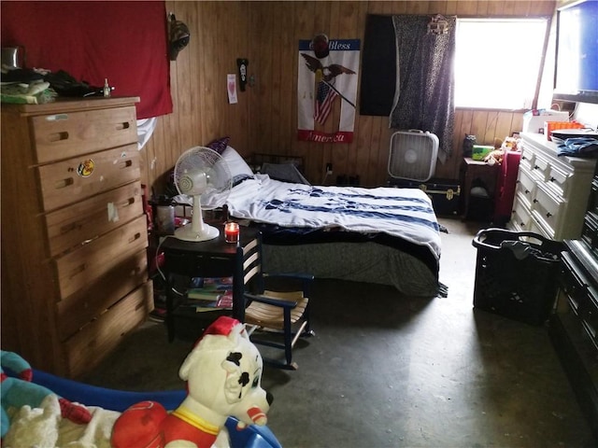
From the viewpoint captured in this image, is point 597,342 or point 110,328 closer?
point 597,342

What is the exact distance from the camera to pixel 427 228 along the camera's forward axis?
3.32 meters

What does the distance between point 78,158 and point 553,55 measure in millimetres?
4433

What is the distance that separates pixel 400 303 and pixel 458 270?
80 cm

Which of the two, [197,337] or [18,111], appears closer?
[18,111]

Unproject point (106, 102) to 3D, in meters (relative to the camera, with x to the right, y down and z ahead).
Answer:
(-0.85, -0.54, 2.13)

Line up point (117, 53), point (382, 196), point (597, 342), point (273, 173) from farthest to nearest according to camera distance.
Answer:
point (273, 173), point (382, 196), point (117, 53), point (597, 342)

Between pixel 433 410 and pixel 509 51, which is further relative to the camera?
pixel 509 51

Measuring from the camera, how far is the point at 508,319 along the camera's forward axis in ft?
9.45

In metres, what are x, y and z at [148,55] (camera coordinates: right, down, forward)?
(-1.00, -1.12, 3.20)

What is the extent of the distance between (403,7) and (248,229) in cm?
344

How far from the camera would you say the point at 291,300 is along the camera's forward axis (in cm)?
258

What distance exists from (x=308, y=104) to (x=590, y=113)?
2.72m

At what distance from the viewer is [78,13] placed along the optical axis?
2.53 meters

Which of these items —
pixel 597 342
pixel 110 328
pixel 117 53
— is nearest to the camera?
pixel 597 342

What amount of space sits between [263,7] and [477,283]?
12.5ft

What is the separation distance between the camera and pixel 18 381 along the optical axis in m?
1.44

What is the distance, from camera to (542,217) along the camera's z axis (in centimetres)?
342

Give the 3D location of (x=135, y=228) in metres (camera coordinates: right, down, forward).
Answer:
(-0.85, 0.02, 2.52)

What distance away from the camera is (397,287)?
320 centimetres

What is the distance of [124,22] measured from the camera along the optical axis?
2934 mm

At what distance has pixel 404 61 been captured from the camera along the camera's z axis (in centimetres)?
499

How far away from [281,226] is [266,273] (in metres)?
0.44
